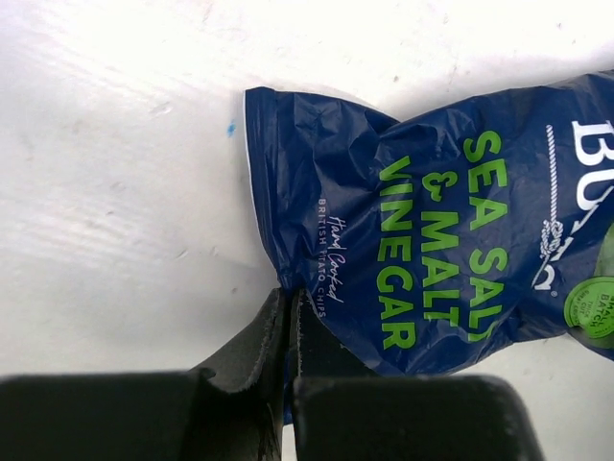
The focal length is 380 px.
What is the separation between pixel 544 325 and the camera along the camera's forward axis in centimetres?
15.6

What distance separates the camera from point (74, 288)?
142mm

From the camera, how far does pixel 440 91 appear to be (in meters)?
0.153

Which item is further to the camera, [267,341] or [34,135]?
[34,135]

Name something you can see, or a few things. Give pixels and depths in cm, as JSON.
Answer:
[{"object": "blue packet", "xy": [432, 230], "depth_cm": 13.6}]

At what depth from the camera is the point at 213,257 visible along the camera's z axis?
0.491 feet

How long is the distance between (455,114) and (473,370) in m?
0.127

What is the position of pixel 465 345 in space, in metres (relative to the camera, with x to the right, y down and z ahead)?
(0.058, 0.043, 0.142)

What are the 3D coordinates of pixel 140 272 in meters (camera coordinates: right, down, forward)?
(-0.067, 0.015, 0.145)

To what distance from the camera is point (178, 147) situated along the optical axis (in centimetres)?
13.8

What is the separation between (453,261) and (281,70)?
95mm

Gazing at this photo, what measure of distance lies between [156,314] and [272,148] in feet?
0.267

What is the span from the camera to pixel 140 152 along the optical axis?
136 mm

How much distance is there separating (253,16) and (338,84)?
1.52 inches

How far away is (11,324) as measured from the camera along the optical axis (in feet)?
0.459

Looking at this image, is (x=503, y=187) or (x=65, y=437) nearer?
(x=65, y=437)

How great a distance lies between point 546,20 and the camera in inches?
6.11

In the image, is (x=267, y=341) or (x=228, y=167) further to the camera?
(x=228, y=167)
